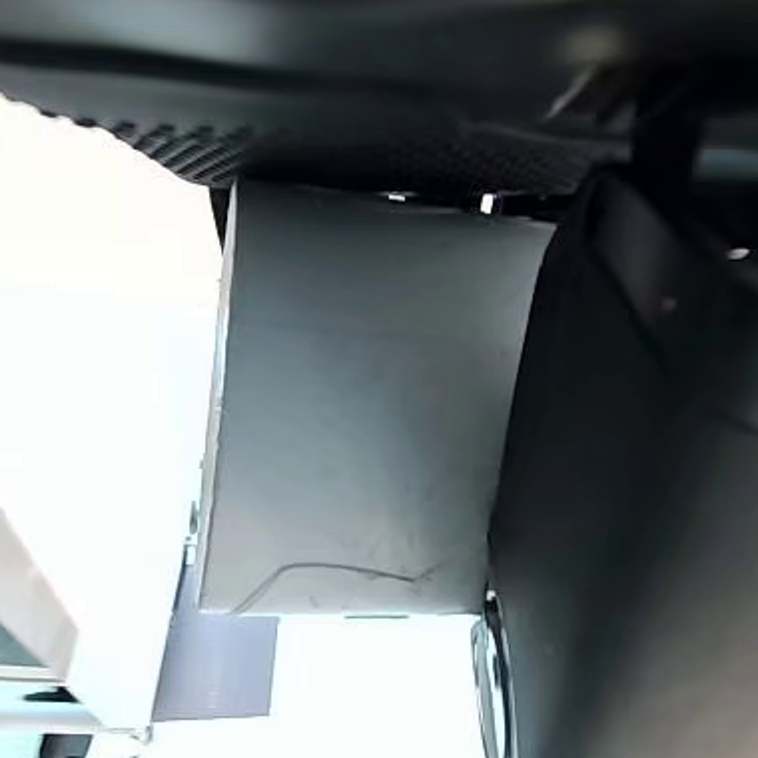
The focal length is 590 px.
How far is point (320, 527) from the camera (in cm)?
8.6
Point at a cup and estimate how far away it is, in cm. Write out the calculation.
Position in the image: (364, 401)
Edges: (349, 613), (392, 206)
Span in the image = sqrt((392 - 349)**2 + (613 - 206)**2) = 409 px
Real span ~ 6.0 cm
Depth = focal length * real span / span in the image = 590 * 6.0 / 409 = 8.7 cm
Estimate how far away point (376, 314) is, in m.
0.08
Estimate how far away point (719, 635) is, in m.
0.05
